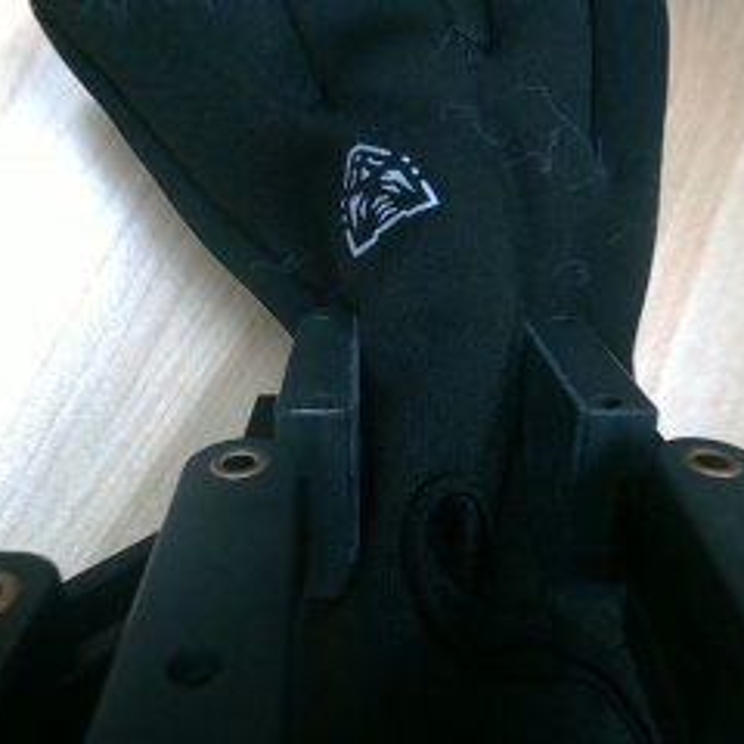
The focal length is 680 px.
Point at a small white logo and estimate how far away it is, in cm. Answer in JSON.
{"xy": [389, 190], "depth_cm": 10.1}
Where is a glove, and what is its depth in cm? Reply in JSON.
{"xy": [398, 150], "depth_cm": 10.2}
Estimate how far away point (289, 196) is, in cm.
10.8
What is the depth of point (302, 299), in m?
0.112
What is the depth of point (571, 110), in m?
0.117
